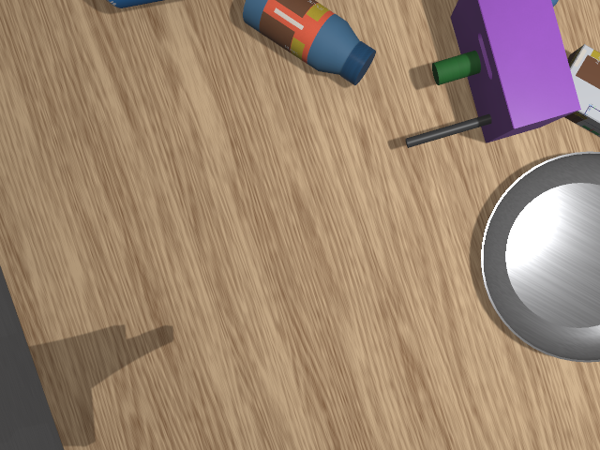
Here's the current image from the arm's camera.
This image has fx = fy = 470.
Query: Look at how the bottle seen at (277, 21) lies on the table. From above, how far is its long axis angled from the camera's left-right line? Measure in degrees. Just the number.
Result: 33
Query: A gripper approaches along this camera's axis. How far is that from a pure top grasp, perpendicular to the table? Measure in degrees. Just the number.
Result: 8
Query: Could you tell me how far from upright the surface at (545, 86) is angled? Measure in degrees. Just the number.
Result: 90
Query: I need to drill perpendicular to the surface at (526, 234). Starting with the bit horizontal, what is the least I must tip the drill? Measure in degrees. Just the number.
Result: 90
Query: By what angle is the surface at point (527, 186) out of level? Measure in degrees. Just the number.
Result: 26
